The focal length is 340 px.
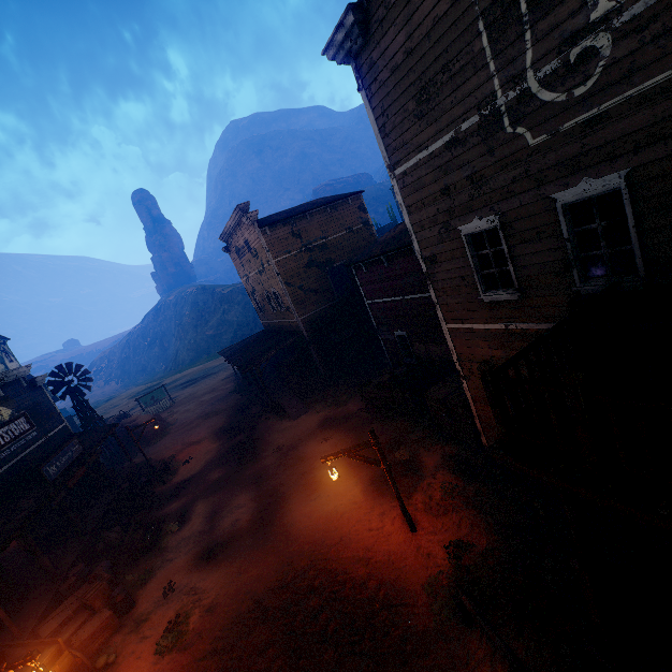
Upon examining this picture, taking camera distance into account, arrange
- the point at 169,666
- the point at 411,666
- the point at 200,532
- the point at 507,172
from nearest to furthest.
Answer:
the point at 507,172
the point at 411,666
the point at 169,666
the point at 200,532

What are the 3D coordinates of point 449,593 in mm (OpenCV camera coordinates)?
(2514, 5716, 7595)

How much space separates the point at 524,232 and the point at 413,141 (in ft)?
10.1

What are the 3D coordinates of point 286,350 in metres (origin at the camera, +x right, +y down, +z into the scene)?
(-4.18, 1.22, 28.68)

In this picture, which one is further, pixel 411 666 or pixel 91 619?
pixel 91 619

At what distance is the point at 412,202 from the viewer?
8123 mm

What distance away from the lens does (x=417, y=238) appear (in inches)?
337

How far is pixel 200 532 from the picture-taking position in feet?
44.5

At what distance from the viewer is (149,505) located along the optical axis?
17424mm

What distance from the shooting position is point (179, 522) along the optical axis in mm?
14913

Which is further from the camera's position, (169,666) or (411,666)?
(169,666)

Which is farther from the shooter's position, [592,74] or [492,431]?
[492,431]

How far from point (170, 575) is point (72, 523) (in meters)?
6.19

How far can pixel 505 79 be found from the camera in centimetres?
539

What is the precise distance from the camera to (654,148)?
434 centimetres

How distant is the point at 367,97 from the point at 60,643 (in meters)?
15.6

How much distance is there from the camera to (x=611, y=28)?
4.18 meters

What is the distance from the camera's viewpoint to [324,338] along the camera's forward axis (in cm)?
2166

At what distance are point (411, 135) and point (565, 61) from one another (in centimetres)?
309

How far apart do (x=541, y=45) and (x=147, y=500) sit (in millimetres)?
21971

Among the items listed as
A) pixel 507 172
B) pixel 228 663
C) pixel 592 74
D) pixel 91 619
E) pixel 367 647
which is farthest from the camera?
pixel 91 619

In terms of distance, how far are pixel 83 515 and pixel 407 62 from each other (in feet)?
73.6

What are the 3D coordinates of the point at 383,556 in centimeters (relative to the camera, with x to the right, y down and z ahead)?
(129, 599, 928)
